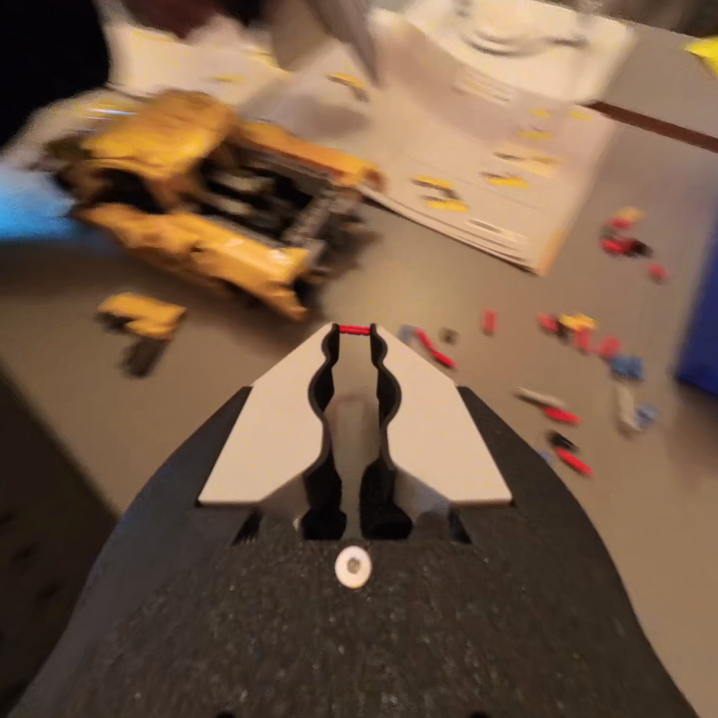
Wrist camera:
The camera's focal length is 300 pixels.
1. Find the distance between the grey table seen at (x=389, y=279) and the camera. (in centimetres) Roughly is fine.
Looks like 21 cm.
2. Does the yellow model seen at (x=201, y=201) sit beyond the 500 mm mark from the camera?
nope
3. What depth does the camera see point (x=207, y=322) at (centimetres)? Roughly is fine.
Around 20 cm.
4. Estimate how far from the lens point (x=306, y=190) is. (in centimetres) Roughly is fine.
Around 21 cm.
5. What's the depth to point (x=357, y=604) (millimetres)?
45 mm.
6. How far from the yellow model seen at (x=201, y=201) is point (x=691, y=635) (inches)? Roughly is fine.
The distance is about 13 in.
